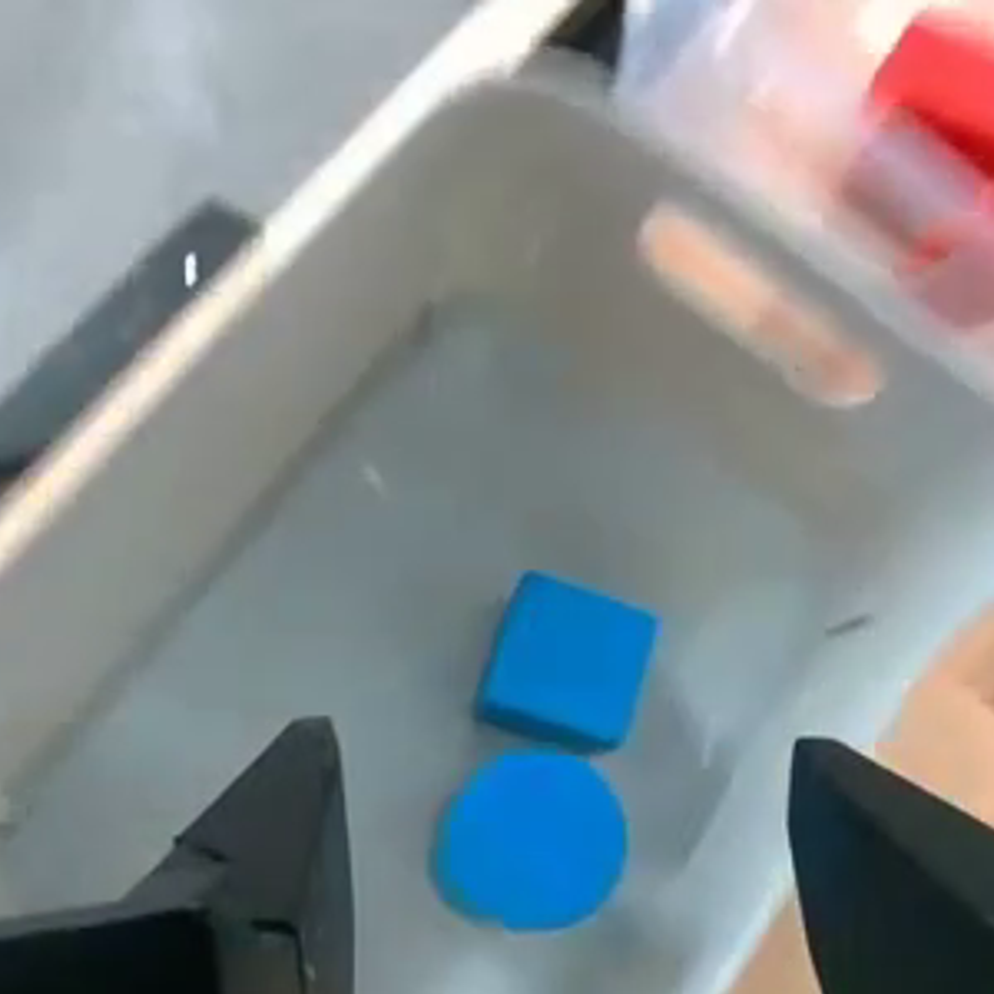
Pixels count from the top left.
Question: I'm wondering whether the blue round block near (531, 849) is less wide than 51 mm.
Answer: Yep

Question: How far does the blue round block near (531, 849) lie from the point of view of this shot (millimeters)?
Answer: 182

